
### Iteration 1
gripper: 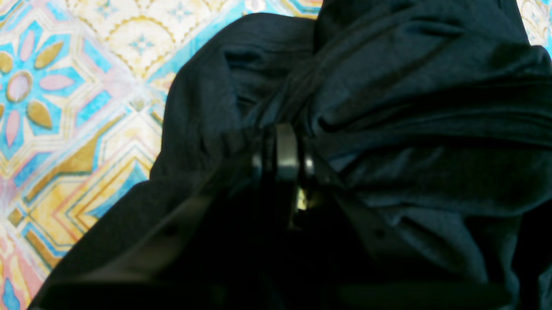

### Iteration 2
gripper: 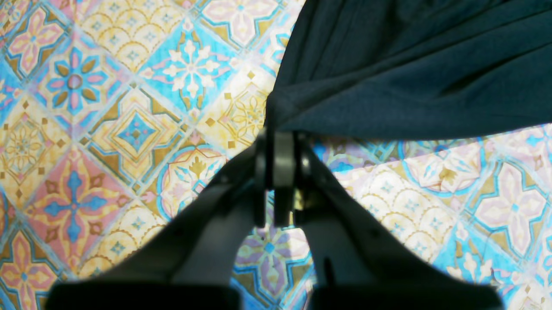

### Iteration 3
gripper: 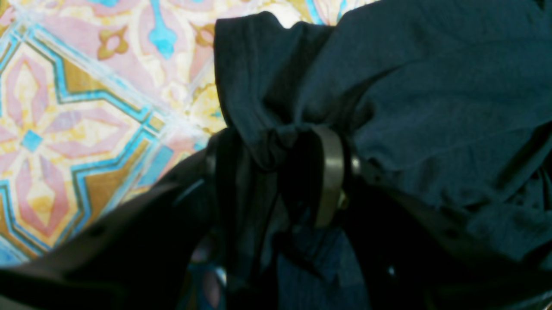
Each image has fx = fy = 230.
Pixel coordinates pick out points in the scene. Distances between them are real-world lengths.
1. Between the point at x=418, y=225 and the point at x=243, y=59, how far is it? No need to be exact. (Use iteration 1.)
Approximately 12 cm
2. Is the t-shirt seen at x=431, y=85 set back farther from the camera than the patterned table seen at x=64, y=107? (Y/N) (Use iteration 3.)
Y
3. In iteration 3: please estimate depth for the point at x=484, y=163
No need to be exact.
Approximately 14 cm
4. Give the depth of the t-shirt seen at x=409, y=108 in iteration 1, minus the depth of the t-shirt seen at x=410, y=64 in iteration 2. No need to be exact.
-10 cm
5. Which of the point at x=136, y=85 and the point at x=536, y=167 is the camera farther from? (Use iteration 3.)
The point at x=536, y=167
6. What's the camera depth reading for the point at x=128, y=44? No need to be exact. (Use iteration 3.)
Approximately 11 cm
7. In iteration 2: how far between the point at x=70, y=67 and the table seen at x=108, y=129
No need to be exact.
Approximately 9 cm
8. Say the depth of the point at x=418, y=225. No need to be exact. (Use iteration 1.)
Approximately 11 cm
